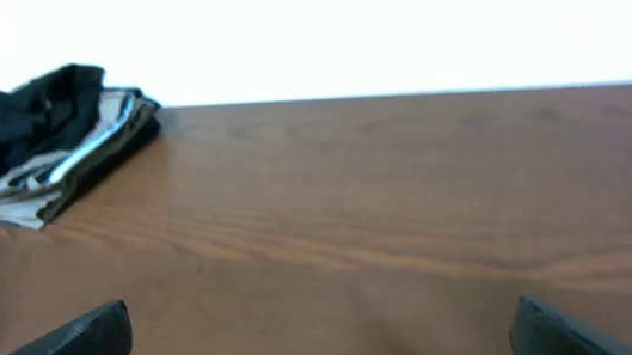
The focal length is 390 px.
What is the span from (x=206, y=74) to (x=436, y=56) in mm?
370

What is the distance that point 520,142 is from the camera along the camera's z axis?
436mm

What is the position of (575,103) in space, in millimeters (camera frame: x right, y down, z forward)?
(323, -92, 479)

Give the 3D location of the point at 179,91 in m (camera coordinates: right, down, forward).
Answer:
(-0.241, -0.152, 0.693)

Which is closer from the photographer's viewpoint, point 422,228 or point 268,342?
point 268,342

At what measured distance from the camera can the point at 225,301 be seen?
1.086ft

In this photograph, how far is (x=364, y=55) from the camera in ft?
1.808

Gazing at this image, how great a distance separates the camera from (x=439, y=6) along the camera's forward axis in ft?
1.590

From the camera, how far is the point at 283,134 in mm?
555

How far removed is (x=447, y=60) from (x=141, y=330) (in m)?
0.475

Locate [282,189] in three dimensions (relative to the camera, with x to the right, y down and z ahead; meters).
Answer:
(-0.039, 0.014, 0.450)

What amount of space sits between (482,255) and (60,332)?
1.026ft

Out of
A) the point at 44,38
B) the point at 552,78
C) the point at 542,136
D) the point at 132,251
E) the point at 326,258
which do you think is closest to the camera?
the point at 326,258

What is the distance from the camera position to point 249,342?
29.5cm

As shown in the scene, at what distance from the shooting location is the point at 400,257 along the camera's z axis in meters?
0.336

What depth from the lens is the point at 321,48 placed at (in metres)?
0.565

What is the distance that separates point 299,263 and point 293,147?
0.208 metres

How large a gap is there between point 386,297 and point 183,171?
336mm

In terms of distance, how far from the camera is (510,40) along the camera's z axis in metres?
0.482

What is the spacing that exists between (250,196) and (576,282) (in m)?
0.322

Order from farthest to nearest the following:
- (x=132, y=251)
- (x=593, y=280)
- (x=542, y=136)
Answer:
(x=542, y=136) → (x=132, y=251) → (x=593, y=280)

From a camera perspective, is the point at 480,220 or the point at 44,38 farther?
the point at 44,38

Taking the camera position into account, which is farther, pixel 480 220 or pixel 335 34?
pixel 335 34
